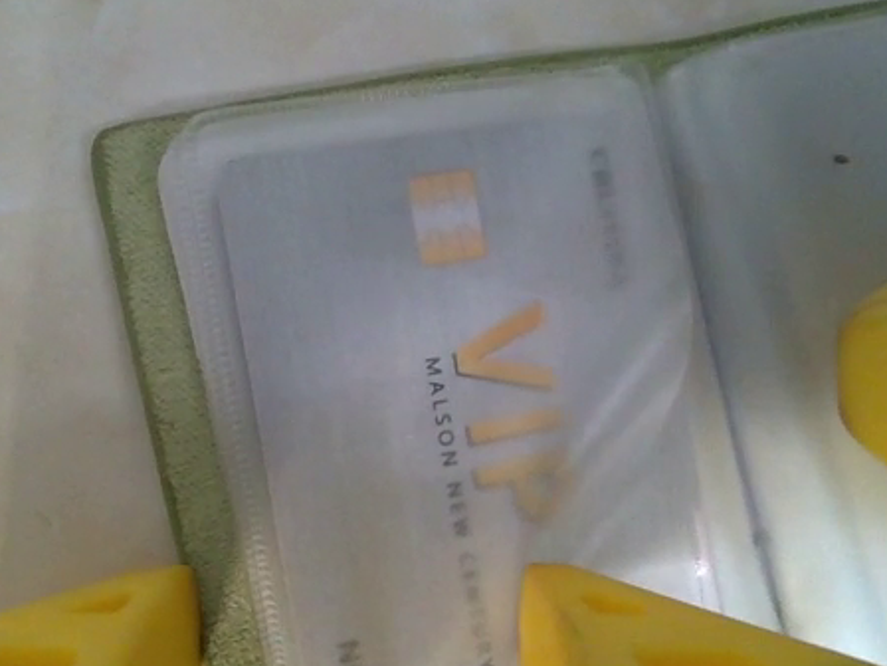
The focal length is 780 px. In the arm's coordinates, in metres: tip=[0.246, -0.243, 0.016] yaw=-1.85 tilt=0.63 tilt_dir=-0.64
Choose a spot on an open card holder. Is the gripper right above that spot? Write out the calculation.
Open card holder: pixel (193, 431)
Going straight down, the gripper lands at: (352, 599)
Offset right in the picture ≈ -0.019 m
Offset up in the picture ≈ 0.020 m
Picture right, in the arm's axes = (cos(yaw), sin(yaw)) = (cos(-1.85), sin(-1.85)) = (-0.276, -0.961)
Picture up, in the arm's axes = (-sin(yaw), cos(yaw)) = (0.961, -0.276)
Move = offset right × picture right + offset up × picture up = -0.019 × (-0.276, -0.961) + 0.020 × (0.961, -0.276) = (0.024, 0.013) m
Goal = tip + move = (0.246, -0.243) + (0.024, 0.013) = (0.270, -0.230) m
Length of the move = √(0.024² + 0.013²) = 0.027 m
Lined up (within 0.02 m)? 0.027 ≥ 0.02, so no
